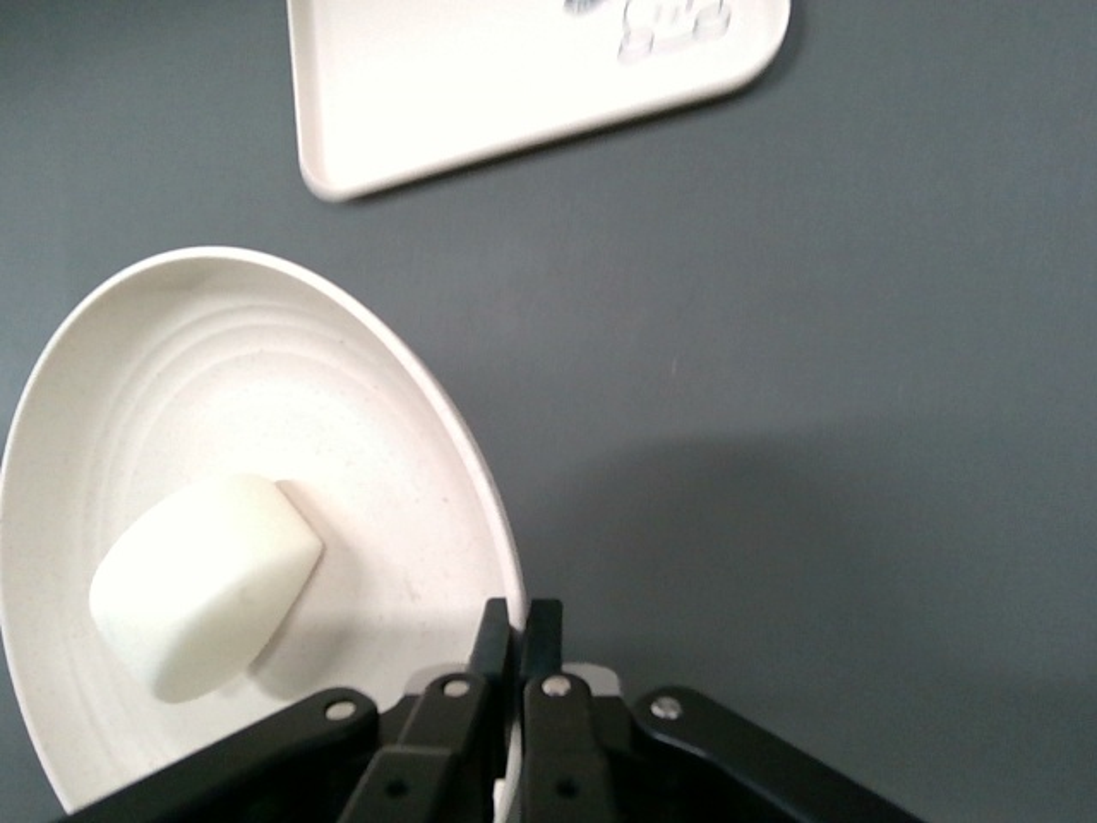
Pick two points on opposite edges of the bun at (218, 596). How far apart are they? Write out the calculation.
True size ≈ 4.7 cm
Edge pixels: (147, 513), (263, 649)
Apparent size = √((263 - 147)² + (649 - 513)²) = 179 px
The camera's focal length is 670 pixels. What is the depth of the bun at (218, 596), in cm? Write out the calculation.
Distance = focal length · true size / apparent size = 670 · 4.7 / 179 = 17.6 cm
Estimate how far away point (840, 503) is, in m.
0.32
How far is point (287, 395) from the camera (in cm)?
18.2
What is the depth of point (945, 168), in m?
0.30
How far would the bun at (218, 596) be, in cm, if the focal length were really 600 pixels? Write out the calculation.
Distance = focal length · true size / apparent size = 600 · 4.7 / 179 = 15.8 cm
